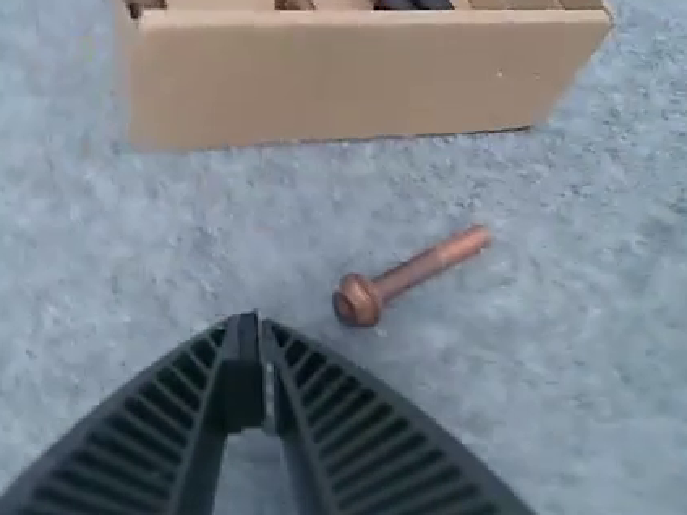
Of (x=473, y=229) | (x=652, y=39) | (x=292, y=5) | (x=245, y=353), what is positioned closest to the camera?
(x=245, y=353)

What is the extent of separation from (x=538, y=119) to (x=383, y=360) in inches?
5.73

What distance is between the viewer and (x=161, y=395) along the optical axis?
10.2cm

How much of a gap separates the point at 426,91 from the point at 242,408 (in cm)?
21.6

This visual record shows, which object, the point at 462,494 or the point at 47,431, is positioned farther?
the point at 47,431

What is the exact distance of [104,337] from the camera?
0.242 m

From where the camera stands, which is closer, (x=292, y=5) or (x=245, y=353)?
(x=245, y=353)

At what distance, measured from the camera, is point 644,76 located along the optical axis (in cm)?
39.2

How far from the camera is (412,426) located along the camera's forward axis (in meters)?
0.095

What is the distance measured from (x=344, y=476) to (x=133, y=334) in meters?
0.172

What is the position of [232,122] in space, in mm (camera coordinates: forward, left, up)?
(285, 44, 54)

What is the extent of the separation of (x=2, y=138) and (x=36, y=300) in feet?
0.238

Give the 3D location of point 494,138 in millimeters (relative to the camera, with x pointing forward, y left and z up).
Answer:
(340, -70, 55)

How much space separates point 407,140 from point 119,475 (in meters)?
0.256

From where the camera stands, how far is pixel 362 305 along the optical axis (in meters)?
0.257

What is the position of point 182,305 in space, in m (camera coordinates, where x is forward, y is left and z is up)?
(0.256, 0.057, -0.017)

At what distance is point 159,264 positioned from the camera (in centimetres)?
26.2

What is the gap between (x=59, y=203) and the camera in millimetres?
264

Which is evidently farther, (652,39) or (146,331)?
(652,39)

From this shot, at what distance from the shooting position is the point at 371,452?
0.304 ft

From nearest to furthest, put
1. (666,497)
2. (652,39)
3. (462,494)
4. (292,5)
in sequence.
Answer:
(462,494)
(666,497)
(292,5)
(652,39)

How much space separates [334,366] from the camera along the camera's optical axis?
11.2 cm

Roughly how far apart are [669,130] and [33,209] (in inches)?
11.85
